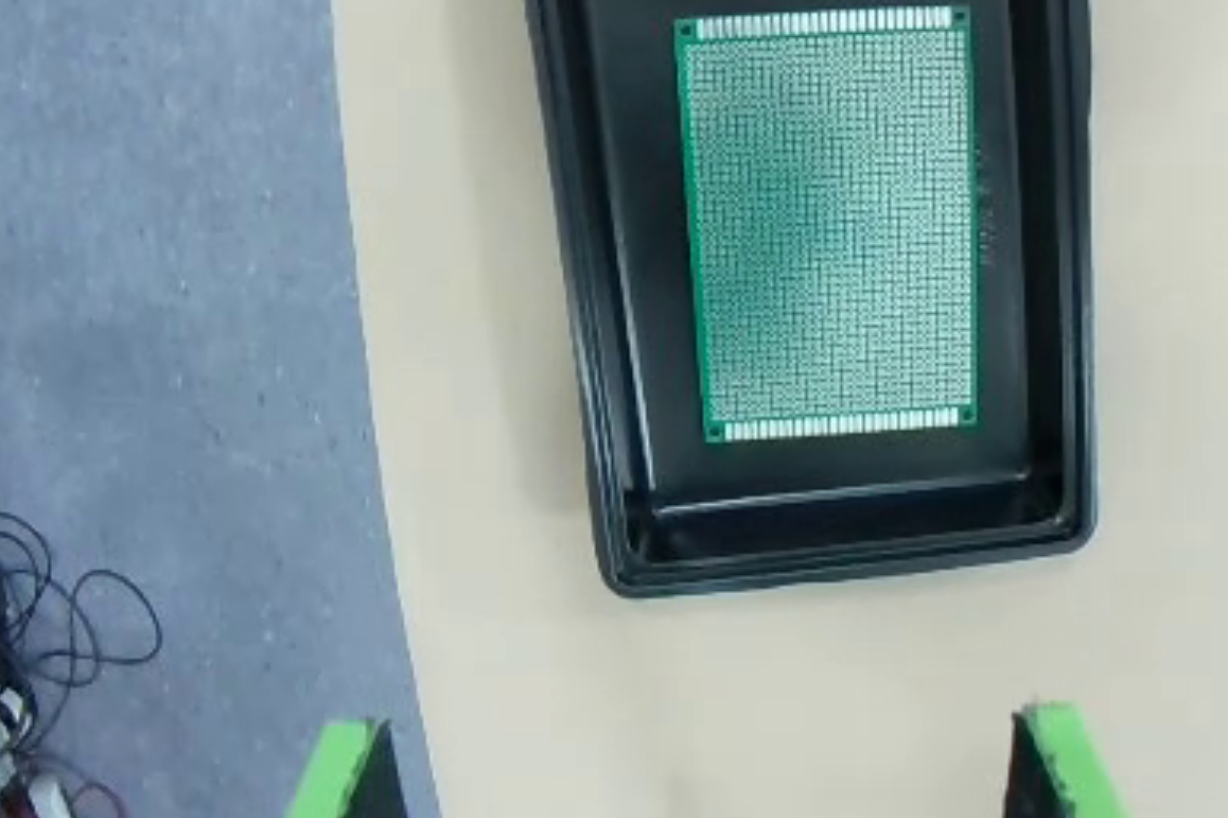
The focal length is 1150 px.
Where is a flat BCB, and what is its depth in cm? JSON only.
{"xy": [831, 224], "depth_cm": 31.1}
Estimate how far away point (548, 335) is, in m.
0.326
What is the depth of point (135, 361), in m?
1.253
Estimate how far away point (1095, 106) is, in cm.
30.1
